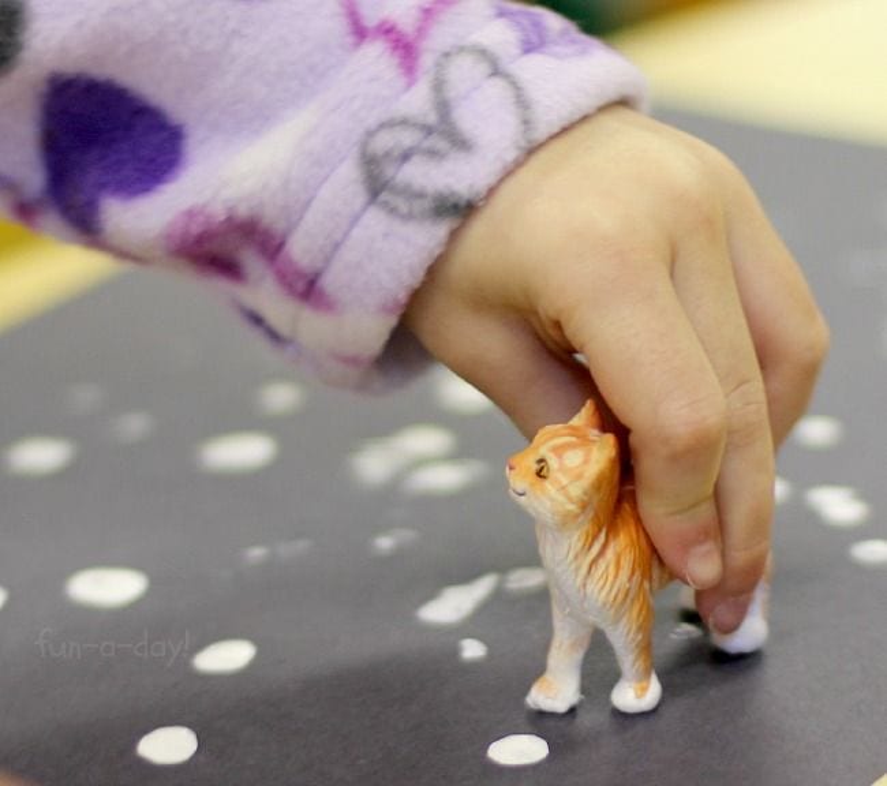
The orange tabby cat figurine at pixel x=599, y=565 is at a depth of 42.7 centimetres.
